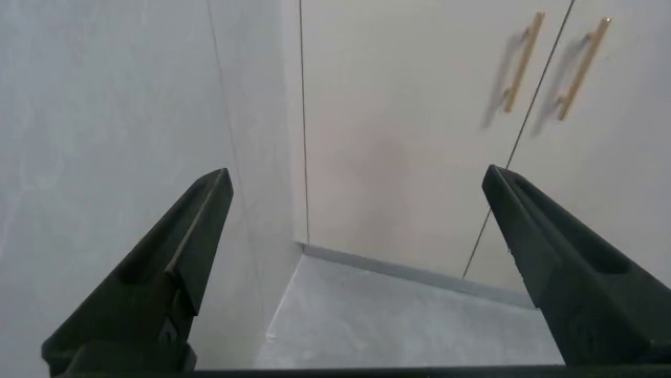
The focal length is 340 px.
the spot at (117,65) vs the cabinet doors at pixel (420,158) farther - the cabinet doors at pixel (420,158)
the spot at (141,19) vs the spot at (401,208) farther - the spot at (401,208)
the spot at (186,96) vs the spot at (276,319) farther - the spot at (276,319)
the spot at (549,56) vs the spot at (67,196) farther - the spot at (549,56)
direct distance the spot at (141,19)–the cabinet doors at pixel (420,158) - 49.9 cm
